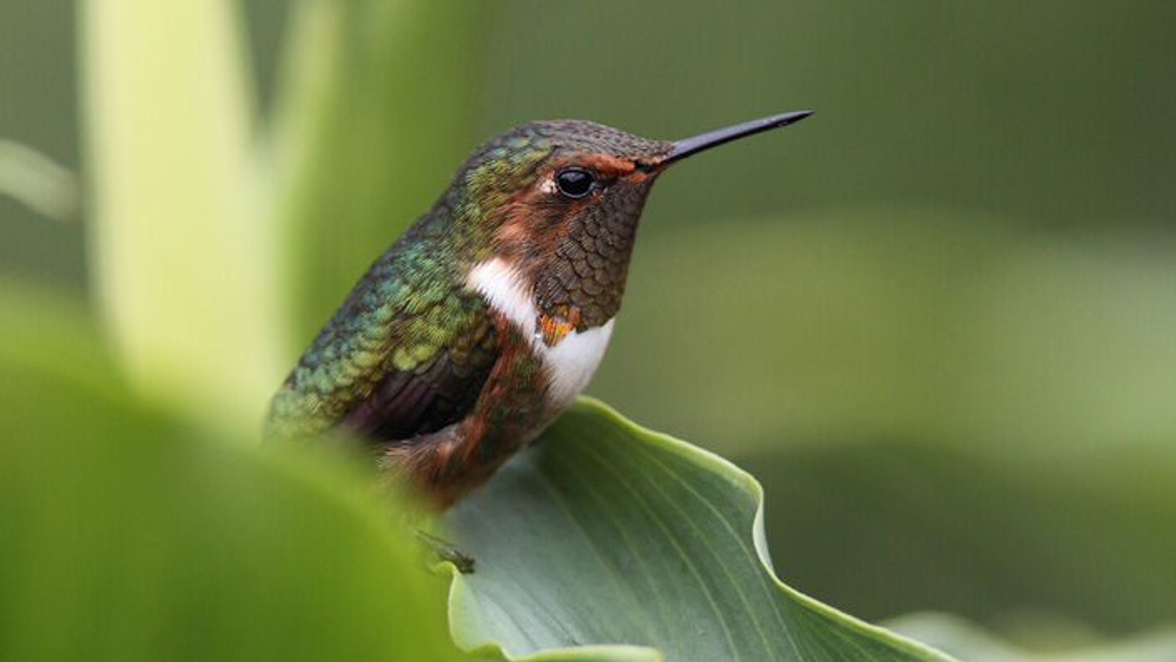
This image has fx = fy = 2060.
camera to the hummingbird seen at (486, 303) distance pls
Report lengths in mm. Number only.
154
